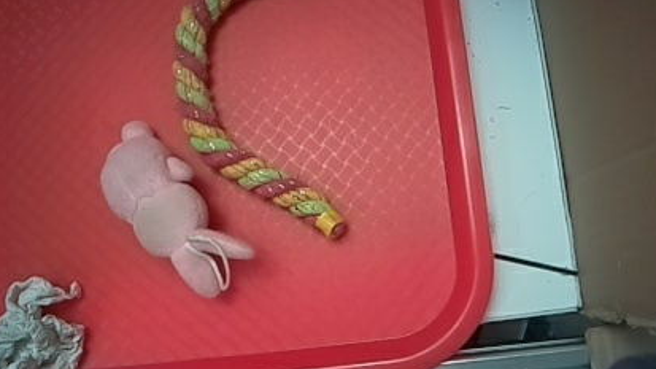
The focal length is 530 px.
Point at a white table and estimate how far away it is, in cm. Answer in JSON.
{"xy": [520, 113], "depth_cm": 29.2}
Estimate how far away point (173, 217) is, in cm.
25.4
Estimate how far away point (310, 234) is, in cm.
28.9
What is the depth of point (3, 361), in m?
0.27
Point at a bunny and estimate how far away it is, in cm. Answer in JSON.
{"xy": [159, 204], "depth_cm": 25.4}
